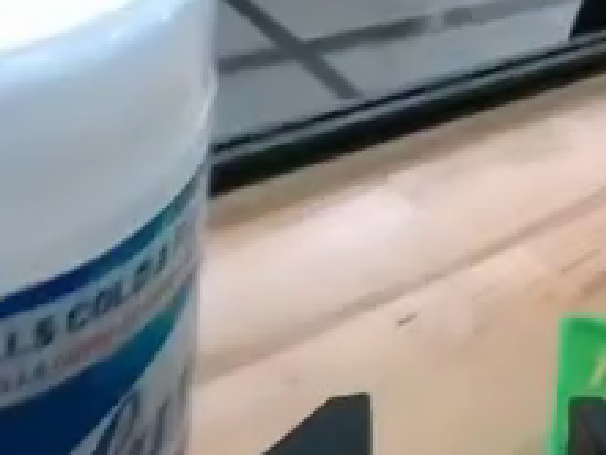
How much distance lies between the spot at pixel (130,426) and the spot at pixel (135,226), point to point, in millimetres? 40 millimetres.
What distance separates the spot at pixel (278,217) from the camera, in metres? 0.417 metres.
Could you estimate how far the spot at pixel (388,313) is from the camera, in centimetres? 37.7 centimetres.
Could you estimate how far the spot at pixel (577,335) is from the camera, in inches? 11.8 inches.
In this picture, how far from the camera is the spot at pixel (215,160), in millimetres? 421 millimetres.
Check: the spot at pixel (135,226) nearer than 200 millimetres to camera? Yes.
